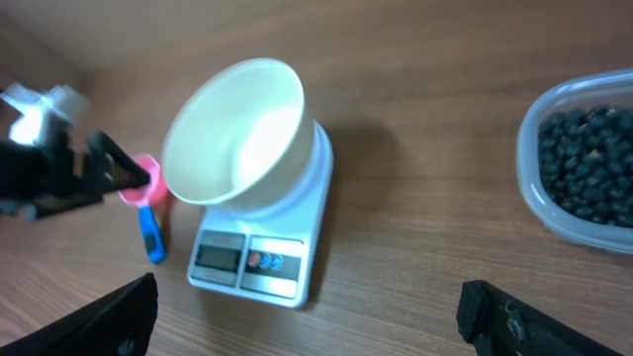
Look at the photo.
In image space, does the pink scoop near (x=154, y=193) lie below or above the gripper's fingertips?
above
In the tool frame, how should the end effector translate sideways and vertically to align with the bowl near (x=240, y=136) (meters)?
0.089 metres left, 0.045 metres down
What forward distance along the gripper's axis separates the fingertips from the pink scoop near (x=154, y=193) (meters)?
0.333 metres
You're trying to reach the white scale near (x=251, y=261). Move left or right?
left
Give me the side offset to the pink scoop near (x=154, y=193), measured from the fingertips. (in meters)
0.229 metres left
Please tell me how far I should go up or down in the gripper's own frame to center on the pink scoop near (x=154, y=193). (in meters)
0.139 metres down
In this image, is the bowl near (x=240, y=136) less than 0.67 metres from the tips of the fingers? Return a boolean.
true
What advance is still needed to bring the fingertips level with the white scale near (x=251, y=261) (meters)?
0.192 metres
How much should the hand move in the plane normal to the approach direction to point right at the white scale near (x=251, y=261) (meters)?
0.065 metres left, 0.145 metres down
